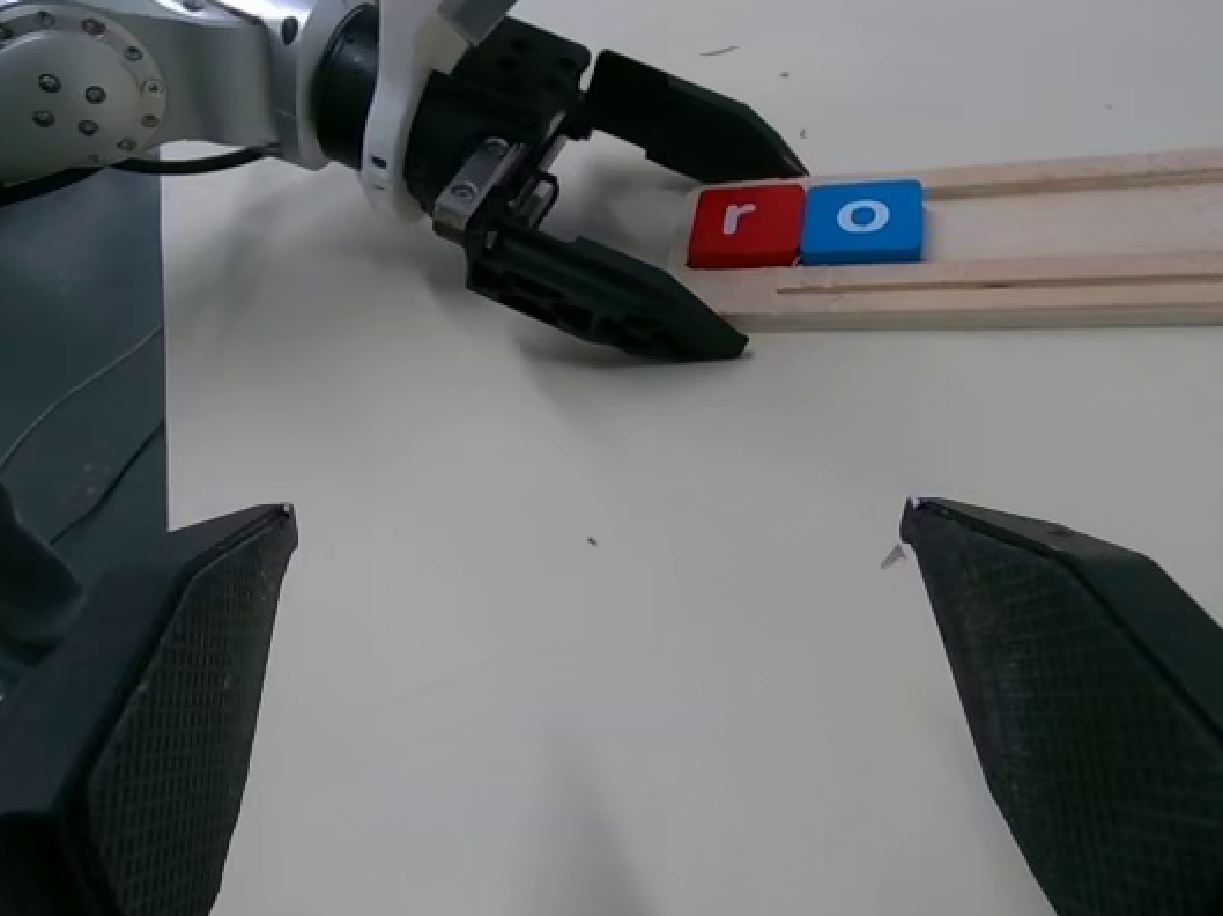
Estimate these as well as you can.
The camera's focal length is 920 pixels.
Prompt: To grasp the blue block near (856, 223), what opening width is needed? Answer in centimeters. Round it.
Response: about 3 centimeters

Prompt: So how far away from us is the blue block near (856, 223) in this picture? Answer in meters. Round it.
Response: about 0.26 meters

